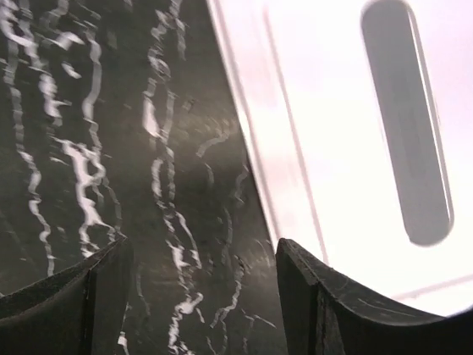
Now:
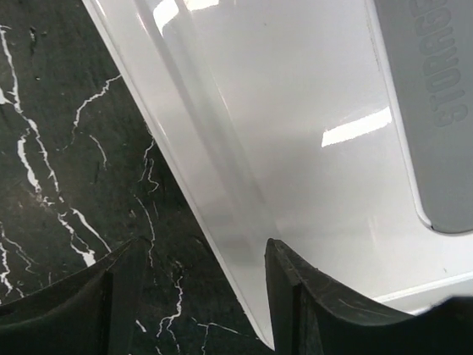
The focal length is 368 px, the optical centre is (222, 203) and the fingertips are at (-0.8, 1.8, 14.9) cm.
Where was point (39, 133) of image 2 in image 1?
[174, 159]
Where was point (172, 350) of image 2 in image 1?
[220, 341]
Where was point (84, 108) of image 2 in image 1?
[208, 147]
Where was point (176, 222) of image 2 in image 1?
[248, 229]
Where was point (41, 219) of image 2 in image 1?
[151, 220]
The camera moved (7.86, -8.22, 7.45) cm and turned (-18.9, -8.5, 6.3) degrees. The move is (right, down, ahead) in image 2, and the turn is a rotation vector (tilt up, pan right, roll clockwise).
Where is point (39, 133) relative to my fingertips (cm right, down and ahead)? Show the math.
Same point in image 1: (174, 159)
Lens distortion: small
Corrected for the turn = (174, 159) rotated by (18.9, 8.5, -6.3) degrees = (215, 30)
Disparity in x = 215 - 39 = 176 px
Pixels from centre = 215 - 222 = -7 px
Depth = (focal length × move right - pixels from centre × move ahead) / disparity = (368 × 7.86 - (-7) × 7.45) / 176 = (2892.48 - (-52.15)) / 176 = 2944.63 / 176 = 16.7 cm
Right of the camera = (x - centre x) × depth / focal length = (39 - 222) × 16.7 / 368 = -8.3 cm
Down from the camera = (y - centre y) × depth / focal length = (133 - 203) × 16.7 / 368 = -3.2 cm
Offset = (right, down, depth) - fingertips = (-8.3, -3.2, 16.7) - (-0.8, 1.8, 14.9) = (-7.5, -5.0, 1.8) cm
Between the fingers? no
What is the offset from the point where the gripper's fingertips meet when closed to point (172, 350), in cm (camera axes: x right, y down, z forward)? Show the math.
Same point in image 1: (220, 341)
Lens distortion: small
Corrected for the turn = (220, 341) rotated by (18.9, 8.5, -6.3) degrees = (282, 211)
Disparity in y = 211 - 350 = -139 px
Pixels from centre = 211 - 203 = 8 px
Depth = (focal length × move down - pixels from centre × move ahead) / disparity = (368 × (-8.22) - 8 × 7.45) / (-139) = (-3024.96 - 59.6) / (-139) = -3084.56 / (-139) = 22.2 cm
Right of the camera = (x - centre x) × depth / focal length = (172 - 222) × 22.2 / 368 = -3.0 cm
Down from the camera = (y - centre y) × depth / focal length = (350 - 203) × 22.2 / 368 = 8.9 cm
Offset = (right, down, depth) - fingertips = (-3.0, 8.9, 22.2) - (-0.8, 1.8, 14.9) = (-2.2, 7.1, 7.3) cm
Between the fingers? no
